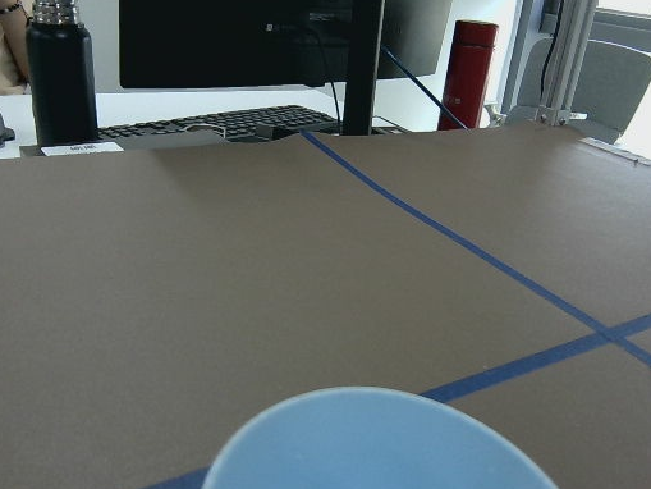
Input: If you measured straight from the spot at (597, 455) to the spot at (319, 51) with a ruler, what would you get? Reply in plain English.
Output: Just about 644 mm.
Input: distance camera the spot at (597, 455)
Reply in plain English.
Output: Estimated at 254 mm.
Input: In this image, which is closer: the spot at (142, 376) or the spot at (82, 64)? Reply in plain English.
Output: I'd say the spot at (142, 376).
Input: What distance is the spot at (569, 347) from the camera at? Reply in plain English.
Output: I'd estimate 326 mm.
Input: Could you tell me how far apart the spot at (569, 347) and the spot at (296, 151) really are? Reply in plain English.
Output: That's roughly 359 mm.
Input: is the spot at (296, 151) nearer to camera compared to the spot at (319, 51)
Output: yes
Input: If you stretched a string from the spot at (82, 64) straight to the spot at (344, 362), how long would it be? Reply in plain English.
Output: Approximately 559 mm.
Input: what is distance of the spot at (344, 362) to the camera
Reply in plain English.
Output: Approximately 298 mm.
